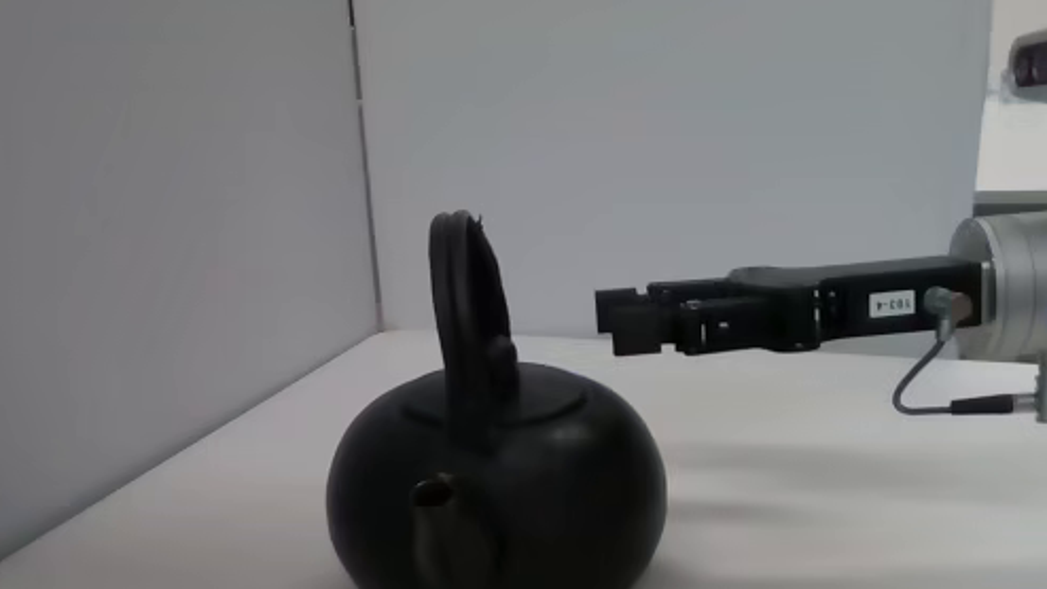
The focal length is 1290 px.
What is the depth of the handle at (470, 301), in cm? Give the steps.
Actual size ≈ 8.0 cm
Opposite edges: (458, 210), (487, 424)
Apparent size = √((487 − 458)² + (424 − 210)²) = 216 px
Depth = focal length × actual size ÷ apparent size = 1290 × 8.0 ÷ 216 = 47.8 cm
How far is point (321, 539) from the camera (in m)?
0.587
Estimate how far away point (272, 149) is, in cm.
74.9
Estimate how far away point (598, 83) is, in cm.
80.1
